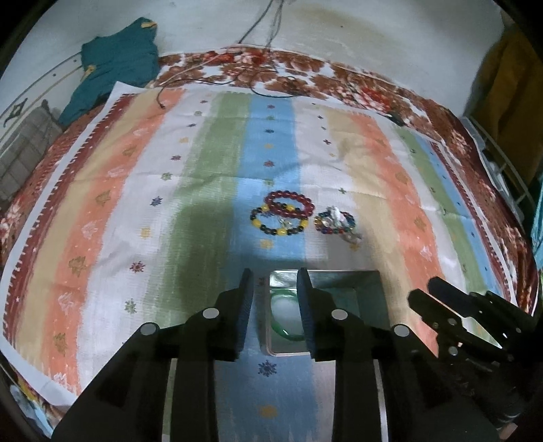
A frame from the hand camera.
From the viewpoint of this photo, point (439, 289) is 13.5 centimetres away.
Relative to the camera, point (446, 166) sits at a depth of 58.1 centimetres.
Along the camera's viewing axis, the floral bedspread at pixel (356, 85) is 68.3 centimetres out.
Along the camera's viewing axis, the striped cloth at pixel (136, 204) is 29.5 centimetres out.
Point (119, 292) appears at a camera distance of 21.8 centimetres.
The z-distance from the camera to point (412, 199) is 41.4 centimetres.
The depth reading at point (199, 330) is 6.8 centimetres.
